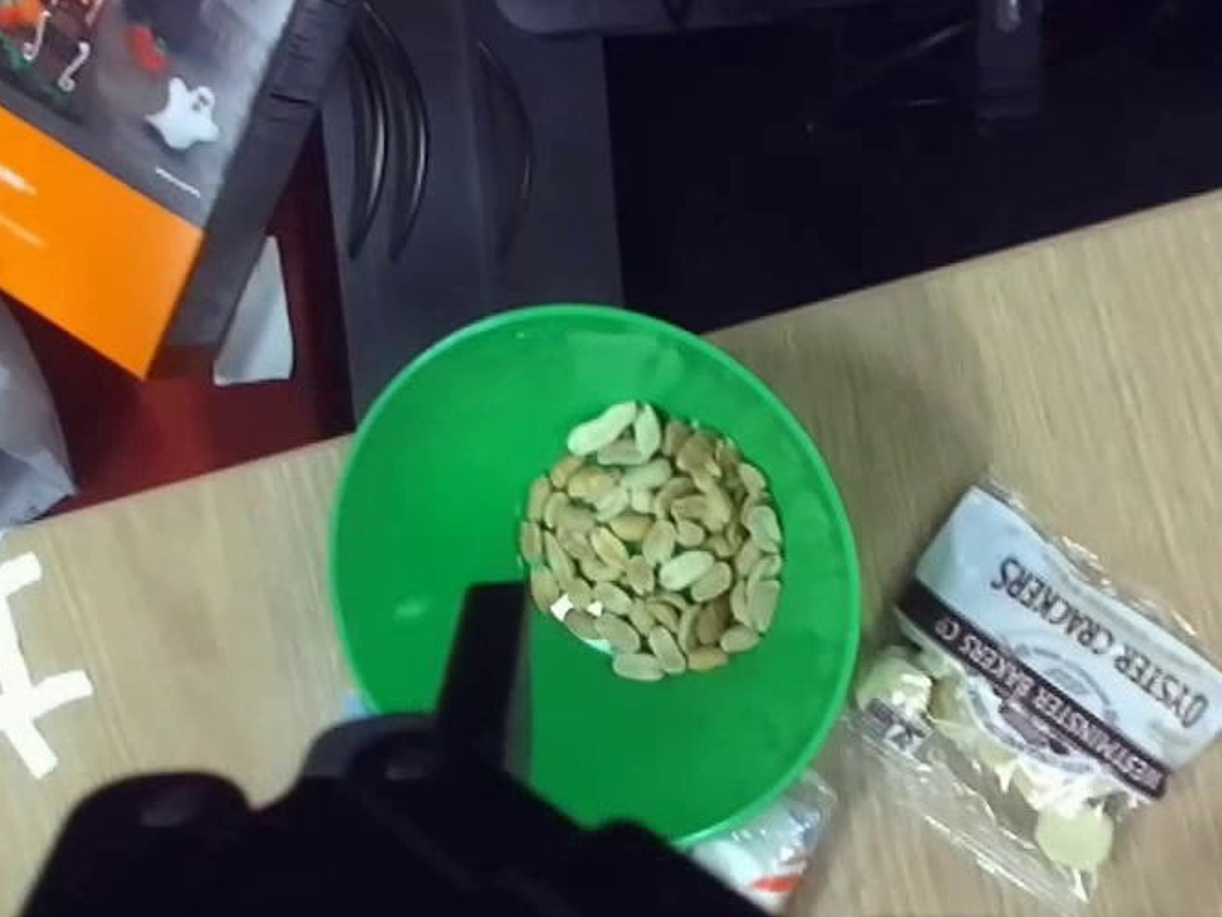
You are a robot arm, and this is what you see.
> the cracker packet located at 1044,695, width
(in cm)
9.8 cm.
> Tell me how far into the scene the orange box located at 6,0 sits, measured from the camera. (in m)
0.672 m.
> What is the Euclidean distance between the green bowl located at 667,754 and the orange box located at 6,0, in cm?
52.1 cm.
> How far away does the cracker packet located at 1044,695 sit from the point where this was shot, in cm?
41.0 cm.
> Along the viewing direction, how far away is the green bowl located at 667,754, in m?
0.426 m.
